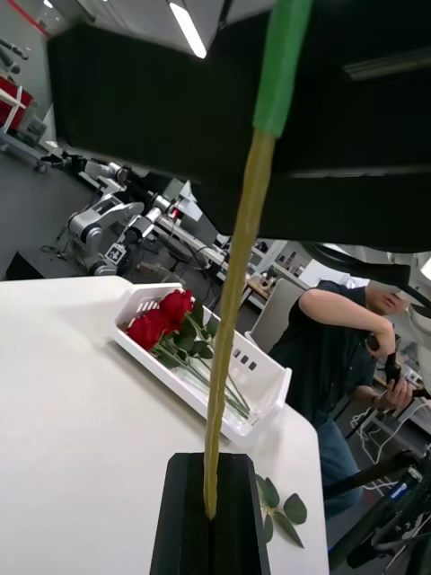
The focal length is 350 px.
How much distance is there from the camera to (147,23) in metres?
5.357

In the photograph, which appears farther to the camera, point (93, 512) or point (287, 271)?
point (287, 271)

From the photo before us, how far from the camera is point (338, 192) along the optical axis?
93mm

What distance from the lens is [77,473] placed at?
0.404 metres

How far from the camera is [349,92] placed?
77mm

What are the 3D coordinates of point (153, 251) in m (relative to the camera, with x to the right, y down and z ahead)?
(-0.782, -0.482, 4.636)

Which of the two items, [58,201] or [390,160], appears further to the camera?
[58,201]

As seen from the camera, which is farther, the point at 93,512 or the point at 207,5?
the point at 207,5

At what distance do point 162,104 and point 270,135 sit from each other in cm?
2.6

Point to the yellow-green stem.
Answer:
(235,297)

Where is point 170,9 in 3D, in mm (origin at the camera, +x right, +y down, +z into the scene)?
(-607, -3899, 4869)

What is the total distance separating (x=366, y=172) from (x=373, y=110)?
0.013 meters

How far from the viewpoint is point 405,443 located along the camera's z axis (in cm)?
379.9

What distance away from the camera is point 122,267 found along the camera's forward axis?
2436mm

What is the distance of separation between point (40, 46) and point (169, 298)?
6.857 meters

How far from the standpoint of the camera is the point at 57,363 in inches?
21.74

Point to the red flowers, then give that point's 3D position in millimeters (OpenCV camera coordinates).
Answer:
(162,322), at (-107, 73, 750)

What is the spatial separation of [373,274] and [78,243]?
2127 mm

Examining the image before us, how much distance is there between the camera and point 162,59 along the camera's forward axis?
77 mm
